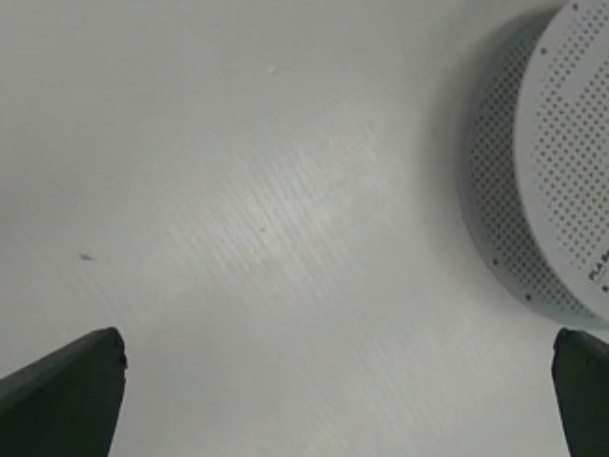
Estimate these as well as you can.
Is the gap between the camera and the point at (453, 78) smaller than 31 cm?
No.
Need the farther of the point at (77, 366) and the point at (164, 357) from the camera.
point at (164, 357)
what is distance of the point at (524, 242) to the camera
Measure in cm. Just the number.
36.5
